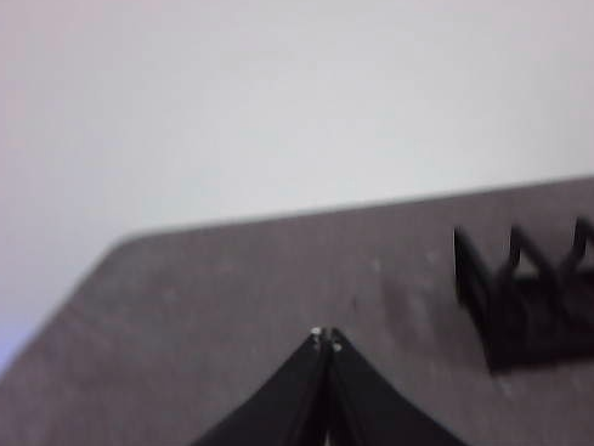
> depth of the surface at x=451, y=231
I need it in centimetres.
About 69.0cm
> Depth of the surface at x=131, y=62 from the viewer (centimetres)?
About 76.4cm
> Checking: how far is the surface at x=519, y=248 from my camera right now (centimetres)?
About 48.7cm
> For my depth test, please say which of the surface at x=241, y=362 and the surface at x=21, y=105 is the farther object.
The surface at x=21, y=105
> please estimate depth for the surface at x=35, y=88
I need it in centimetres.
About 77.8cm
